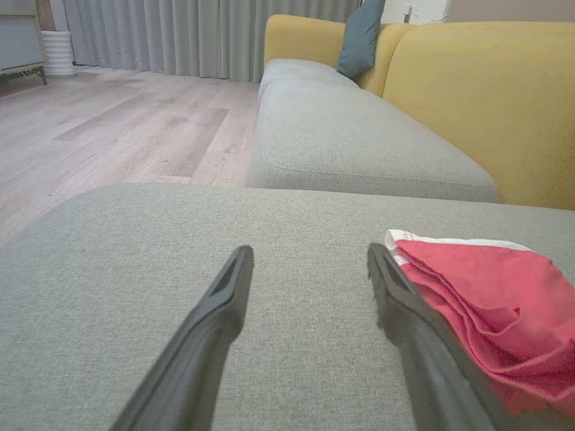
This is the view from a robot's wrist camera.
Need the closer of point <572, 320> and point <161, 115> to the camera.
point <572, 320>
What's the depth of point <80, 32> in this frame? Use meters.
3.20m
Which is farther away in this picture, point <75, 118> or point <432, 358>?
point <75, 118>
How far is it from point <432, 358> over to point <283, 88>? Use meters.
1.24m
